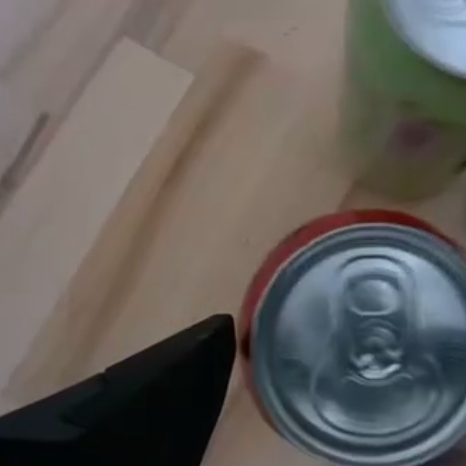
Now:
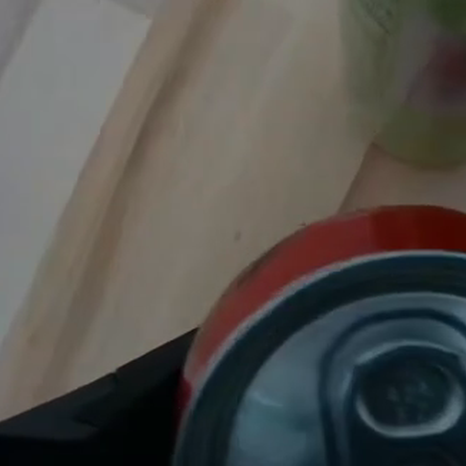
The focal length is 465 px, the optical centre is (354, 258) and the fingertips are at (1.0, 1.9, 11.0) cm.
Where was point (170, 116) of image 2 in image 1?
[203, 147]
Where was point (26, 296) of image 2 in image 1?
[71, 280]
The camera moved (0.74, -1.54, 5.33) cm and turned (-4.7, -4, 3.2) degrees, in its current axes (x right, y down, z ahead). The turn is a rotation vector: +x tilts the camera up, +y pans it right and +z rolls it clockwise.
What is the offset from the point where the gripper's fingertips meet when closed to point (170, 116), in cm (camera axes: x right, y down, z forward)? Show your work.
In image 1: (203, 147)
Lens distortion: small
Corrected for the turn = (203, 147) rotated by (4.7, 4, -3.2) degrees = (228, 116)
Shift in x = 228 − 170 = 58 px
Pixels from centre = 228 − 354 = -126 px
Depth = (focal length × move right − pixels from centre × move ahead) ÷ shift = (465 × 0.74 − (-126) × 5.33) ÷ 58 = (344.1 − (-671.58)) ÷ 58 = 1015.68 ÷ 58 = 17.5 cm
Right of the camera = (x − centre x) × depth ÷ focal length = (170 − 354) × 17.5 ÷ 465 = -6.9 cm
Down from the camera = (y − centre y) × depth ÷ focal length = (116 − 258) × 17.5 ÷ 465 = -5.3 cm
Offset = (right, down, depth) − fingertips = (-6.9, -5.3, 17.5) − (1.0, 1.9, 11.0) = (-7.9, -7.2, 6.5) cm
Would closing now pinch that exact spot? no
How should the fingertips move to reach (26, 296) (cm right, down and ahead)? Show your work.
In image 1: (71, 280)
Lens distortion: small
Corrected for the turn = (71, 280) rotated by (4.7, 4, -3.2) degrees = (115, 256)
Shift in x = 115 − 26 = 89 px
Pixels from centre = 115 − 354 = -239 px
Depth = (focal length × move right − pixels from centre × move ahead) ÷ shift = (465 × 0.74 − (-239) × 5.33) ÷ 89 = (344.1 − (-1273.87)) ÷ 89 = 1617.97 ÷ 89 = 18.2 cm
Right of the camera ≈ -13.1 cm
Down from the camera ≈ 1.5 cm
Offset = (right, down, depth) − fingertips = (-13.1, 1.5, 18.2) − (1.0, 1.9, 11.0) = (-14.1, -0.4, 7.2) cm
Would closing now pinch that exact spot? no
